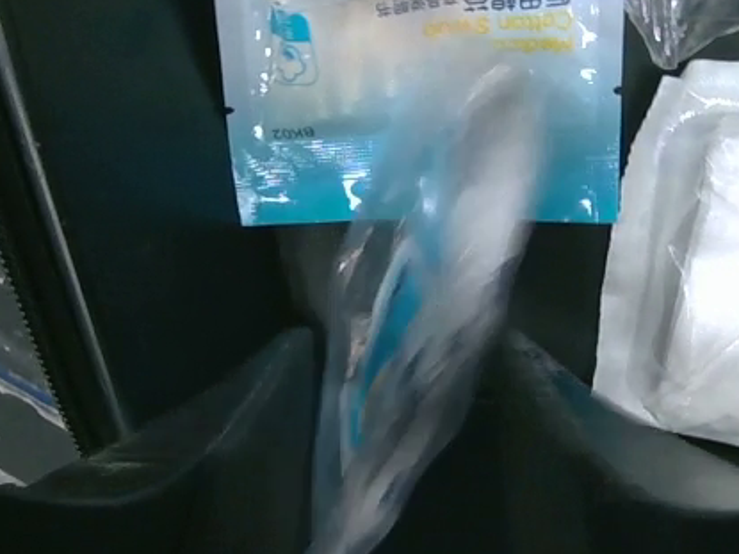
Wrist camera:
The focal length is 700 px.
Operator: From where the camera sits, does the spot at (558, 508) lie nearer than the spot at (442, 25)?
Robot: yes
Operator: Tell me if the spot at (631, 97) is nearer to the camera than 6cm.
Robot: no
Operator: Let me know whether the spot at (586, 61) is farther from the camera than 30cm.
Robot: no
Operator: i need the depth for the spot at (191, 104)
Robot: Roughly 15.5cm from the viewpoint.
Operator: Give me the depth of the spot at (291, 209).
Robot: Around 17.8cm.
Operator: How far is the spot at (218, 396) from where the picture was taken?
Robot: Estimated at 10.4cm.
